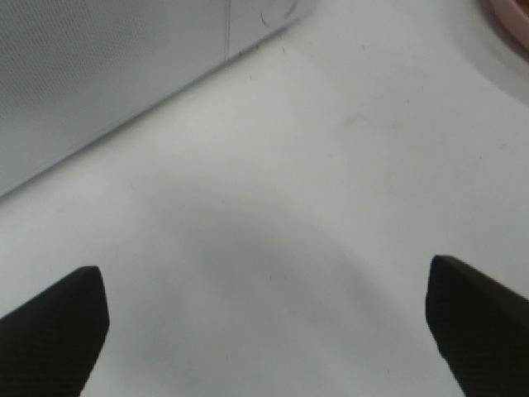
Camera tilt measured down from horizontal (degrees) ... 69°
